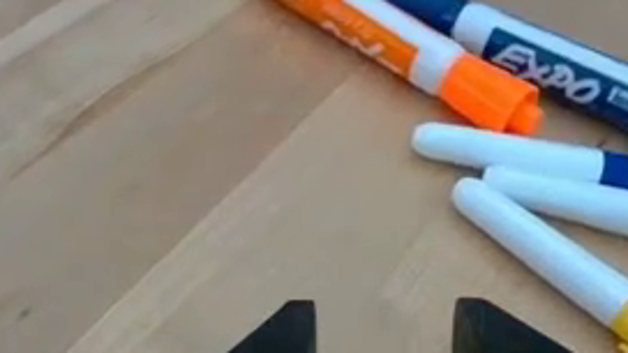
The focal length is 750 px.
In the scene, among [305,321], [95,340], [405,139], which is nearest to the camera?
[305,321]

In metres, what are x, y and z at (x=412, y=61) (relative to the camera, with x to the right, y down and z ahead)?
(0.030, -0.036, 0.234)

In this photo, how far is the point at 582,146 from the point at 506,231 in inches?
2.16

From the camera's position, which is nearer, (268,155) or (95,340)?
(95,340)

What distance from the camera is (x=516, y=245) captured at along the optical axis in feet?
0.646

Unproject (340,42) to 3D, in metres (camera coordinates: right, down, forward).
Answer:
(0.009, -0.045, 0.258)

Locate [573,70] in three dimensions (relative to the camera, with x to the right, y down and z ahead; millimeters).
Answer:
(81, -33, 238)

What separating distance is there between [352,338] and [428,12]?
12.5 centimetres

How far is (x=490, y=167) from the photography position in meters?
0.213

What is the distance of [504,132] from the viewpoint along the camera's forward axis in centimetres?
22.2

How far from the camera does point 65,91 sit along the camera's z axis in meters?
0.227

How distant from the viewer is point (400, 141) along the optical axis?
0.227 m

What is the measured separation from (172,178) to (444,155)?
0.078 meters

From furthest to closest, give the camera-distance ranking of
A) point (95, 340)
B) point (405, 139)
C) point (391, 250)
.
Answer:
point (405, 139), point (391, 250), point (95, 340)

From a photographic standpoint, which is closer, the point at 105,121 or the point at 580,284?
the point at 580,284

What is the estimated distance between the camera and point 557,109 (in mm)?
245

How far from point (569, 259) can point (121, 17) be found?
16.4cm

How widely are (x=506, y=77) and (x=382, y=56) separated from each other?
40mm

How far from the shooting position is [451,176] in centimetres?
21.9

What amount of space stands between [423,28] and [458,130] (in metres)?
0.039

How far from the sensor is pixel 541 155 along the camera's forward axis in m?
0.212

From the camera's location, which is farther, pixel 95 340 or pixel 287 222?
pixel 287 222

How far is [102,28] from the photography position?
25.0cm
